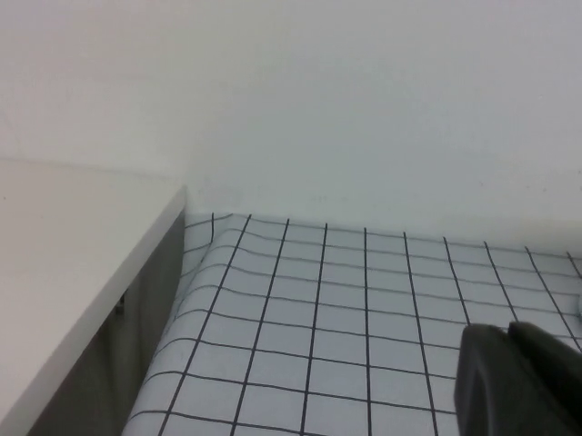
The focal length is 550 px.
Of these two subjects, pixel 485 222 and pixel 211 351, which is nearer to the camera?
pixel 211 351

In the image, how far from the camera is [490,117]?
66.8 cm

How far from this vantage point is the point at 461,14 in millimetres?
615

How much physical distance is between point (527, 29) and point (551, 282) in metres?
0.294

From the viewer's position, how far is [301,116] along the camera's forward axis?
0.694 m

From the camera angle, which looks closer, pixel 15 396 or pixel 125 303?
pixel 15 396

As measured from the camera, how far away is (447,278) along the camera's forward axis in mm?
655

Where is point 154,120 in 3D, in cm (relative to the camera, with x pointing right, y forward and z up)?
(-18.0, 71.7, 13.4)

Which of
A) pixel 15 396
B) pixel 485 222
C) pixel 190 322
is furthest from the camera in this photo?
pixel 485 222

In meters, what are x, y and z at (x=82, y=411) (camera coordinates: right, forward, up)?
(-0.324, 0.857, -0.289)

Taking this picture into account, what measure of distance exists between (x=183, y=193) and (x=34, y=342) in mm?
353

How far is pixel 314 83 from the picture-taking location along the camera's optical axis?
26.40 inches

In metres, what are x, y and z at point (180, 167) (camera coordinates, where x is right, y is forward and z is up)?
(-0.153, 0.746, 0.076)

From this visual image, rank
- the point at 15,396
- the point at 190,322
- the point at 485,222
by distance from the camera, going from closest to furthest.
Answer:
the point at 15,396, the point at 190,322, the point at 485,222

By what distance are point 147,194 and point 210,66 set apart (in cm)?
18.0

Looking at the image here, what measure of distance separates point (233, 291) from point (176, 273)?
199mm

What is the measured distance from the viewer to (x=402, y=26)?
0.628 m

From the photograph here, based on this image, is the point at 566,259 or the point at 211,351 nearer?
the point at 211,351

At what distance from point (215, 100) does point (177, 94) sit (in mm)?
48

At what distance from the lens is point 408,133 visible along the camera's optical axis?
0.690m

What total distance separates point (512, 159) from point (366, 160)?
0.588ft

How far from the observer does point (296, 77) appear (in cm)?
66.9

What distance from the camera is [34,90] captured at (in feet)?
2.340
